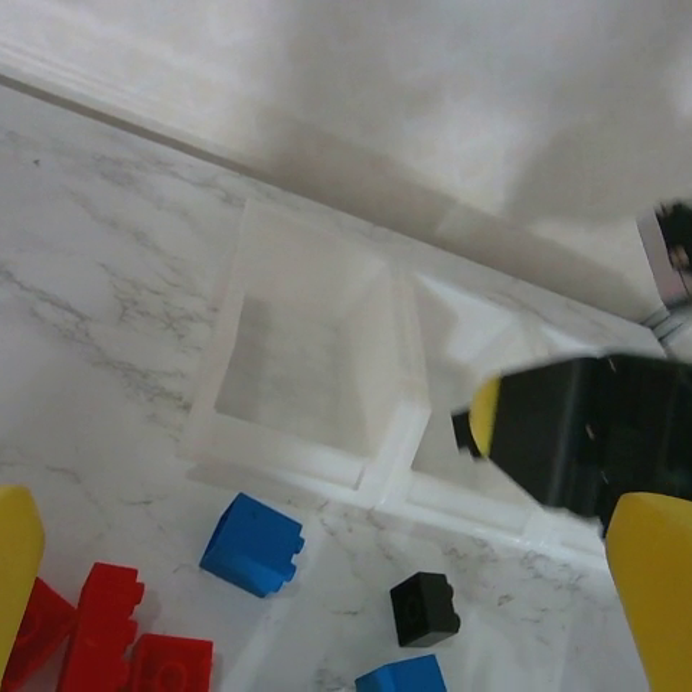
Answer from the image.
<question>After rotating the photo 90 degrees clockwise, is the blue lego near (250, 545) higher or lower than the small black block near (423, 607)? Format: JSON</question>
<answer>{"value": "higher"}</answer>
<question>Quick one: tapping the small black block near (423, 607) to move it farther from the blue lego near (250, 545). left or right side, as seen in the image? Format: JSON</question>
<answer>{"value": "left"}</answer>
